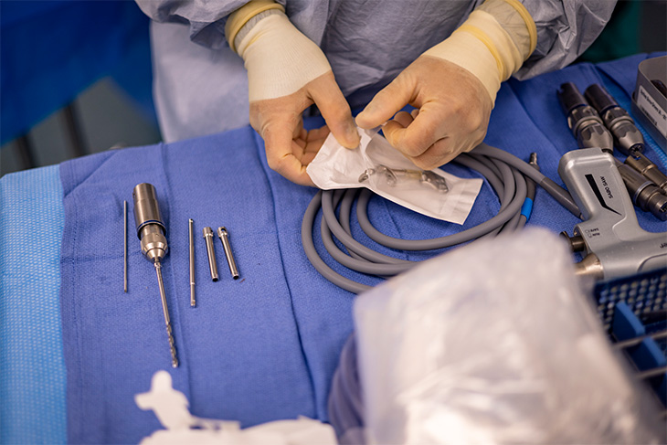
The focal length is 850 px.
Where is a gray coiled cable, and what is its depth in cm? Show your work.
Position in the image: (381, 264)
Edges: (304, 250), (556, 185)
Size in the image = sqrt((556 - 304)^2 + (250 - 185)^2) = 260 px
Real size: about 29.3 cm
Distance from the camera = focal length * real size / size in the image = 850 * 29.3 / 260 = 95.8 cm
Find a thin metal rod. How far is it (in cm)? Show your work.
Position in the image: (166, 313)
Edges: (156, 260), (175, 366)
Size in the image = sqrt((175 - 156)^2 + (366 - 260)^2) = 108 px
Real size: about 10.8 cm
Distance from the camera = focal length * real size / size in the image = 850 * 10.8 / 108 = 85.0 cm
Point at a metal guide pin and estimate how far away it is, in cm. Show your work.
Position in the image: (124, 246)
Edges: (124, 201), (125, 292)
Size in the image = sqrt((125 - 124)^2 + (292 - 201)^2) = 91 px
Real size: about 10.5 cm
Distance from the camera = focal length * real size / size in the image = 850 * 10.5 / 91 = 98.1 cm
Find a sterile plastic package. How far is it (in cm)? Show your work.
Position in the image: (394, 177)
Edges: (317, 153), (472, 203)
Size in the image = sqrt((472 - 317)^2 + (203 - 153)^2) = 163 px
Real size: about 19.0 cm
Distance from the camera = focal length * real size / size in the image = 850 * 19.0 / 163 = 99.1 cm
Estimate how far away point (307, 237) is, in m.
0.946
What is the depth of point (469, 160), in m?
1.030
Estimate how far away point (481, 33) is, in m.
1.012
